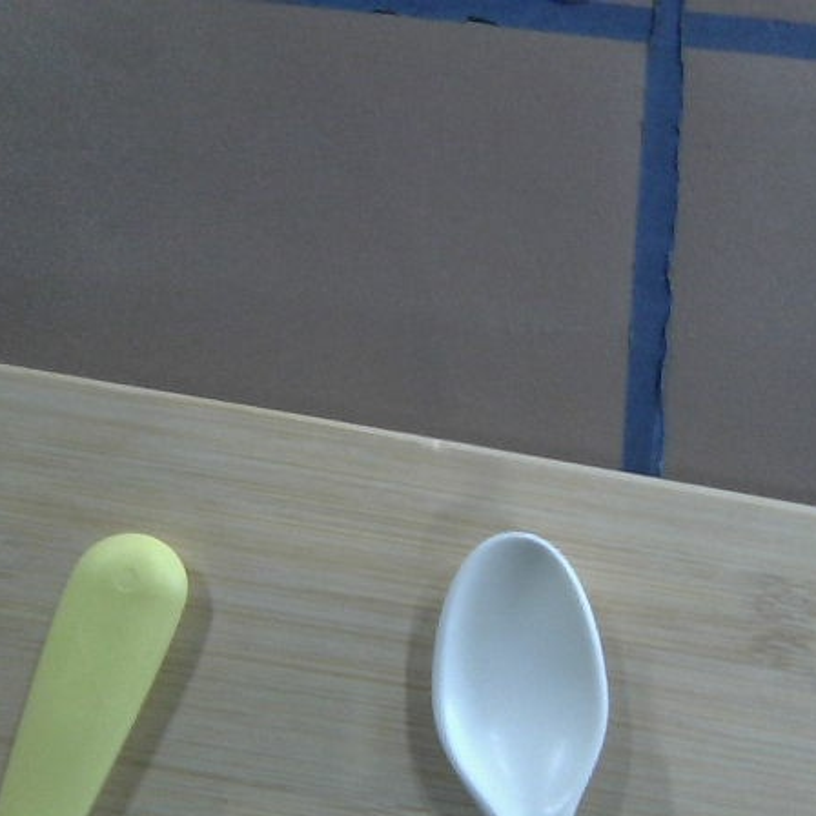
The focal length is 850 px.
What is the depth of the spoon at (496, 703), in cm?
16.7
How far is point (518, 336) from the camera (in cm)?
19.7
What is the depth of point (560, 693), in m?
0.17
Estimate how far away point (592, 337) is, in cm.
19.8
